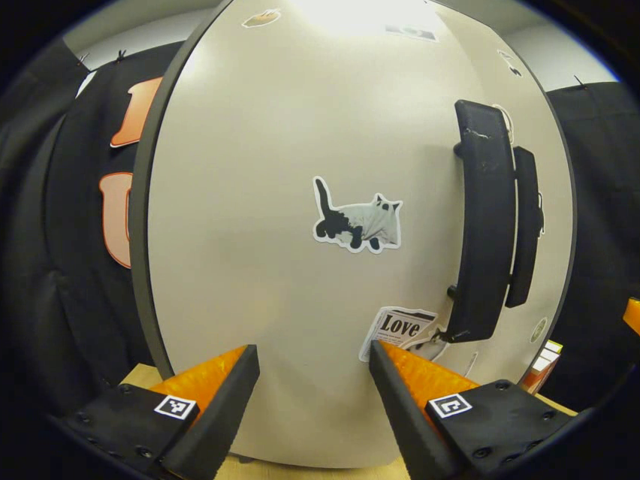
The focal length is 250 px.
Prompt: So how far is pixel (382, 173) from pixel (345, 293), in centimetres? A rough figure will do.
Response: ~9cm

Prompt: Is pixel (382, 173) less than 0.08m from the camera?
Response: No

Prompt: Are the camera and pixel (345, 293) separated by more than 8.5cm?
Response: Yes

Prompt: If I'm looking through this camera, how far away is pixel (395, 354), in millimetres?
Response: It's about 125mm away.

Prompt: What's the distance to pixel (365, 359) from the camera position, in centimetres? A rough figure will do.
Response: 16cm.

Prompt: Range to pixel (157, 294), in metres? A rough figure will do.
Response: I'd estimate 0.15m.

